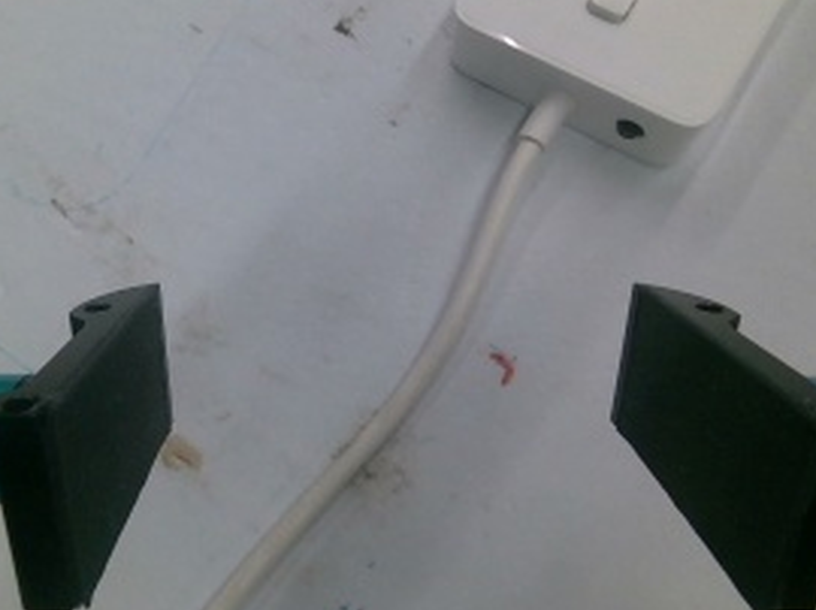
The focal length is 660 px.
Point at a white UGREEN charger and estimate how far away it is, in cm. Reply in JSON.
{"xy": [627, 31], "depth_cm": 19.5}
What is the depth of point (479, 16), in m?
0.203
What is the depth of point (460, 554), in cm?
20.6
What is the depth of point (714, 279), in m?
0.207
